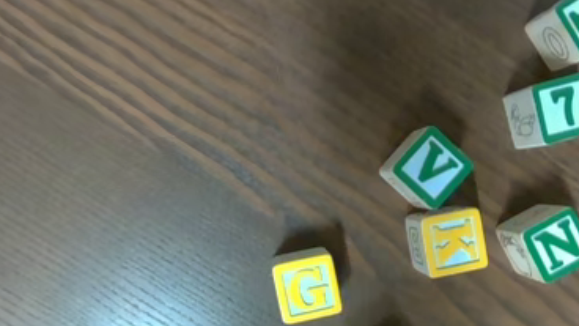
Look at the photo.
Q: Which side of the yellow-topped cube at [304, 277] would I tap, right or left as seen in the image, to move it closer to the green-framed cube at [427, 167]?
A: left
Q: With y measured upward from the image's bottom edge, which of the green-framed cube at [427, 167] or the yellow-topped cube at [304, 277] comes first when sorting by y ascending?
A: the yellow-topped cube
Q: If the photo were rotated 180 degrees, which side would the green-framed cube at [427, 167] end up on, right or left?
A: left
